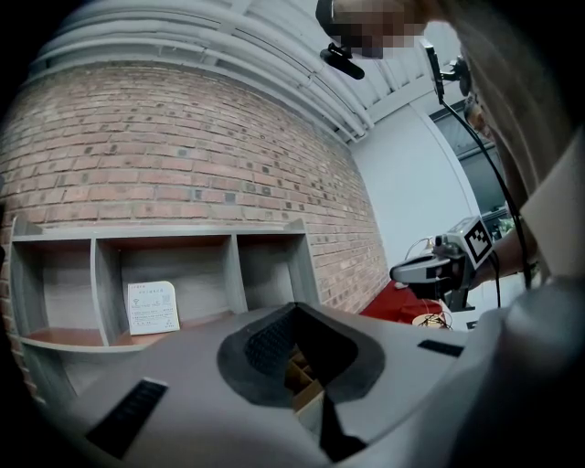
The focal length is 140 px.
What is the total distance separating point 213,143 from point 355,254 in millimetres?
1092

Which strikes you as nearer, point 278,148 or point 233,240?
point 233,240

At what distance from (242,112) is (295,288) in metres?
0.991

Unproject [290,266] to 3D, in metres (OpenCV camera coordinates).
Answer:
(-0.011, 0.126, 0.553)

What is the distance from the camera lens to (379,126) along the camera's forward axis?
4.774 ft

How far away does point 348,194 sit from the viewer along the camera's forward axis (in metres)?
1.191

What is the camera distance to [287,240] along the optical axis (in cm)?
55.6

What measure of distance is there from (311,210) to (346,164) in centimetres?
107.2

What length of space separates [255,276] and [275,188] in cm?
41.0

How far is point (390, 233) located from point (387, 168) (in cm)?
83.4

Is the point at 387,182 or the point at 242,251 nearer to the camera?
the point at 242,251

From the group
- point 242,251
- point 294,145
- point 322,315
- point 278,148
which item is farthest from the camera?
point 294,145

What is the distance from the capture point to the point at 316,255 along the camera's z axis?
2.305 feet

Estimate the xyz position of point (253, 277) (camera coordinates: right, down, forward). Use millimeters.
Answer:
(-136, 146, 459)

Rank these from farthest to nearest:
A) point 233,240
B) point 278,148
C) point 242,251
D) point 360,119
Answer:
point 360,119, point 278,148, point 242,251, point 233,240

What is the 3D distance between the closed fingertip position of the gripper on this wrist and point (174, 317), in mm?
324

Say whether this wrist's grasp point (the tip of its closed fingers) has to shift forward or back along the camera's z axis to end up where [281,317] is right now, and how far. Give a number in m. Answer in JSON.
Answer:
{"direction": "back", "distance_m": 0.024}

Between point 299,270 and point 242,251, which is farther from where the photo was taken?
point 299,270

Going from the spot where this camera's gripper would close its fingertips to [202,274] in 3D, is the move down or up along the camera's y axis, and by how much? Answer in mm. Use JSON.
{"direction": "down", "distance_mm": 61}

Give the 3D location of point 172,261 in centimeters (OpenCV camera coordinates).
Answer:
(-33.7, 7.4, 31.1)

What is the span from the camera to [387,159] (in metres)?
1.453

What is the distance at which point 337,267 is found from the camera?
2.607ft

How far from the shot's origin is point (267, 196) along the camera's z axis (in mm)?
596

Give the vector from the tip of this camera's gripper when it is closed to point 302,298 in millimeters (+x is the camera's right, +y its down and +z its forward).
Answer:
(28, 190, 395)

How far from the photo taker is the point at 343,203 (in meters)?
1.056

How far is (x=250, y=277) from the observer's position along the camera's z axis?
0.453m

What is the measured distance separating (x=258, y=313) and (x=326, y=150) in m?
1.435
